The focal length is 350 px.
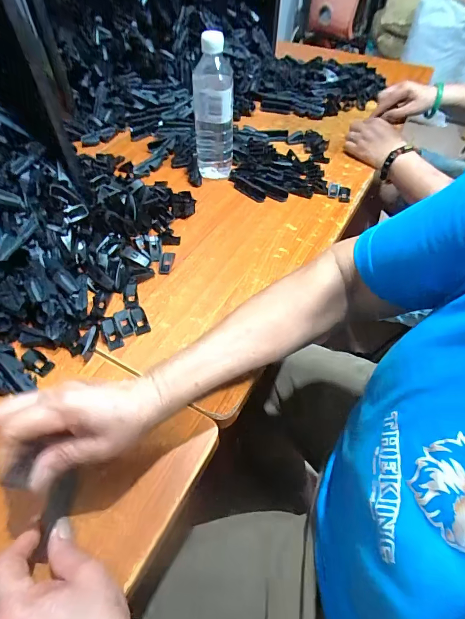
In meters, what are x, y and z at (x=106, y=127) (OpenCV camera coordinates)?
(-0.264, -0.383, 0.726)

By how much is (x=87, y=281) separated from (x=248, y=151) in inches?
16.75

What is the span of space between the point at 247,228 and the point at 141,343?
0.258m

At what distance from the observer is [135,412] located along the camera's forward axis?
28.4cm

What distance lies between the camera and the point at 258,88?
86.3 centimetres

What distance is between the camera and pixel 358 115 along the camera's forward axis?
0.826 metres

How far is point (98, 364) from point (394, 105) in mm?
853

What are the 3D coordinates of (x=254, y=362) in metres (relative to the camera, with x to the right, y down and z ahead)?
(0.020, 0.050, 0.322)

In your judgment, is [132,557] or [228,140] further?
[228,140]

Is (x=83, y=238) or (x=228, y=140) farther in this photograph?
(x=228, y=140)

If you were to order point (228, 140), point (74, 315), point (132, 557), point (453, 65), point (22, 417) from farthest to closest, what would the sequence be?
point (453, 65) → point (228, 140) → point (74, 315) → point (132, 557) → point (22, 417)

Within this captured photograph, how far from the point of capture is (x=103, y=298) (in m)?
0.464

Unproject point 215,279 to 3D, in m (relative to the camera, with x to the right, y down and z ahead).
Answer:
(-0.023, -0.042, 0.486)

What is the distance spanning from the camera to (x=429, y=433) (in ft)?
0.713

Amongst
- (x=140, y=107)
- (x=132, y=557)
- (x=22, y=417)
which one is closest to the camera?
(x=22, y=417)

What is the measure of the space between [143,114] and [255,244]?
0.474 meters

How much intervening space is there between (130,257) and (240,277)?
0.161 metres

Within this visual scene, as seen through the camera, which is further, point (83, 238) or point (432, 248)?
point (83, 238)

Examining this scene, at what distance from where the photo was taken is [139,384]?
0.983ft

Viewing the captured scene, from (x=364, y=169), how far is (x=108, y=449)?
67.5cm

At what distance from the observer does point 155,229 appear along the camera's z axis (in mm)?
547

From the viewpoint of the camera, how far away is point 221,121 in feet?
1.875

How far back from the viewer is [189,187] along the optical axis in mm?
623
